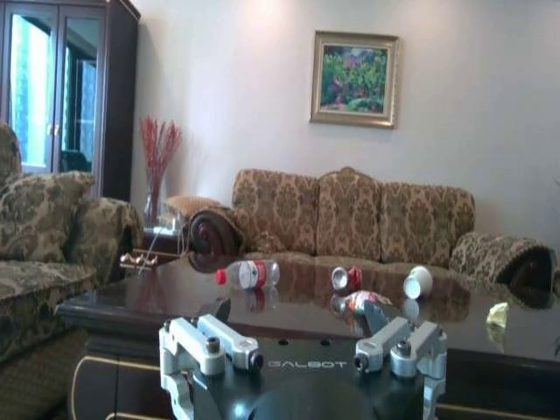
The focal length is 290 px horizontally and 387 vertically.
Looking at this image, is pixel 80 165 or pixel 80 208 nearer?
pixel 80 208

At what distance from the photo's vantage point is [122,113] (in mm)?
2848

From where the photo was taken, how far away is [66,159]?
2676 millimetres

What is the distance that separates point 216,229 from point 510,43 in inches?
119.37

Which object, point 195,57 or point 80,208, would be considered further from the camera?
point 195,57

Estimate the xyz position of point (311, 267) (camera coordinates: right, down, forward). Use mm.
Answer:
(127, 181, 1255)

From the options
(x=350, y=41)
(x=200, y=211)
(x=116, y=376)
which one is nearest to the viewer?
(x=116, y=376)

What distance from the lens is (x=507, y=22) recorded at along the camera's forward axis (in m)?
2.709

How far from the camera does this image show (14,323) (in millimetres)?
935

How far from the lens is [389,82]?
9.149 ft

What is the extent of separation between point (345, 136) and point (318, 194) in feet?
1.956

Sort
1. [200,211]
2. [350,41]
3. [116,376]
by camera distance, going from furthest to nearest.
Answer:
[350,41] → [200,211] → [116,376]

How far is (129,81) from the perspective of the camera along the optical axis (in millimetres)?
2908

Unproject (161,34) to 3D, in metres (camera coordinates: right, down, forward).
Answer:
(-1.293, -1.418, 3.017)

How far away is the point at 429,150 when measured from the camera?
2.760 meters

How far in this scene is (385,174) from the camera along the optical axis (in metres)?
2.796

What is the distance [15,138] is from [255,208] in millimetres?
1604

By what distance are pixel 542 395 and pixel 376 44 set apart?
2.685 m

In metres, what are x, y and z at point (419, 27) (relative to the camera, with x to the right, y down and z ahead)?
(1.343, -1.361, 2.780)

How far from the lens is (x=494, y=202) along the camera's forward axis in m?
2.690

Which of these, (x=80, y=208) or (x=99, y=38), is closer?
(x=80, y=208)

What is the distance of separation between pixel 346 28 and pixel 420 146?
1.149 meters

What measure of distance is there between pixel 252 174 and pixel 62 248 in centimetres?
153.5
